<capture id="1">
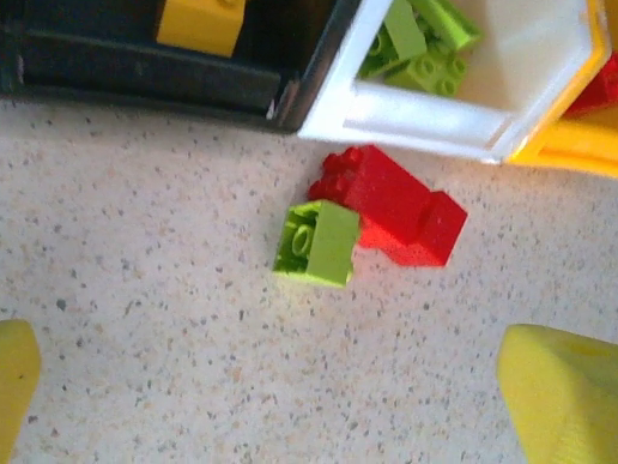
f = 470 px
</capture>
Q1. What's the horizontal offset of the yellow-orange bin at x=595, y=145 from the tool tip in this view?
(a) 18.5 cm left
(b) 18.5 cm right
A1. b

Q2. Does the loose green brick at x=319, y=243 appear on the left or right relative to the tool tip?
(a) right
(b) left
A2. a

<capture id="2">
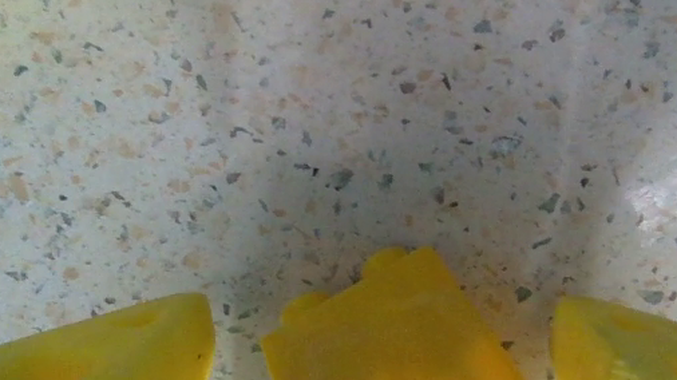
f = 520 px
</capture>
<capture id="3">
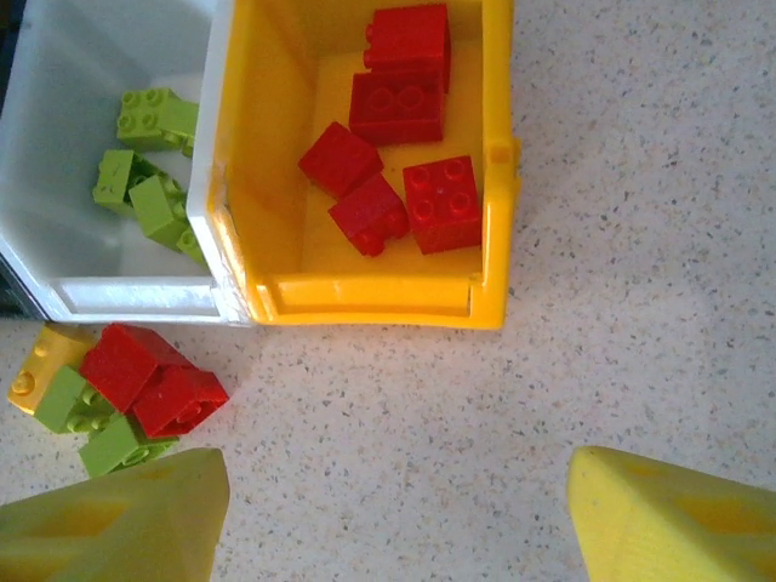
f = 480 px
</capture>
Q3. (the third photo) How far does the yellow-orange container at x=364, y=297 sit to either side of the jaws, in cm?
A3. 1.3 cm left

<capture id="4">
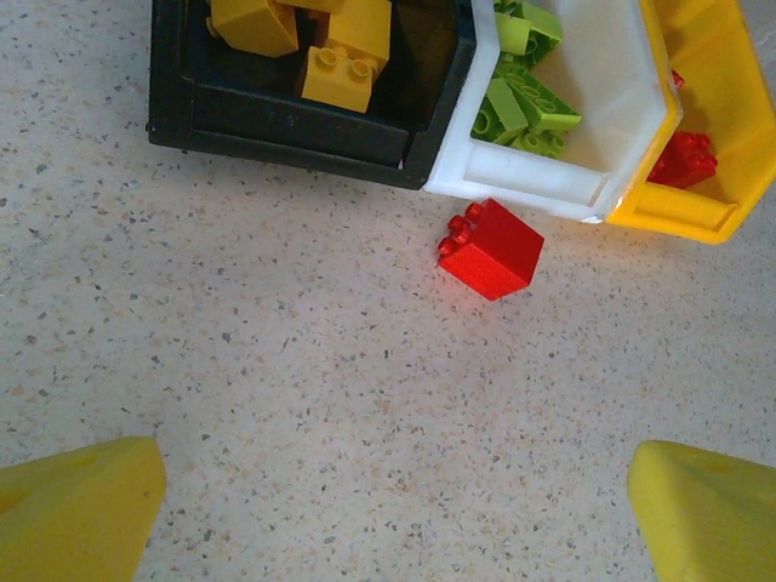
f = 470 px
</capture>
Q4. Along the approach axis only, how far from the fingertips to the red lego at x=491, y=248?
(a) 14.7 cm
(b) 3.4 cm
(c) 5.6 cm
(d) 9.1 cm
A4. a

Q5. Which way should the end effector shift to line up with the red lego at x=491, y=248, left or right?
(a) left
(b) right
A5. b

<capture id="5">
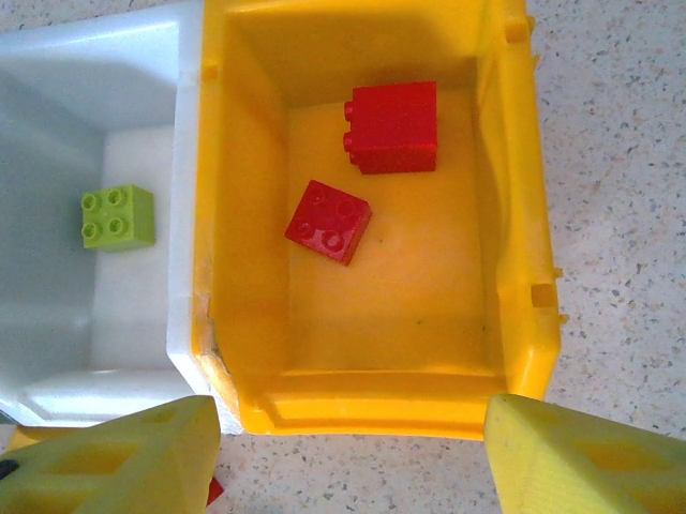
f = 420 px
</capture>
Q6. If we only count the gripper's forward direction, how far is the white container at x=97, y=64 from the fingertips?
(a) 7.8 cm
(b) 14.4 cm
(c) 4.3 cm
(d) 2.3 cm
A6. b

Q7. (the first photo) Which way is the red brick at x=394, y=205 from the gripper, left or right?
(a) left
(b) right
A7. b

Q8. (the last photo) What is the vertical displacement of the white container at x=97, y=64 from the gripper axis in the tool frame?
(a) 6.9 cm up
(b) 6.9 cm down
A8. a

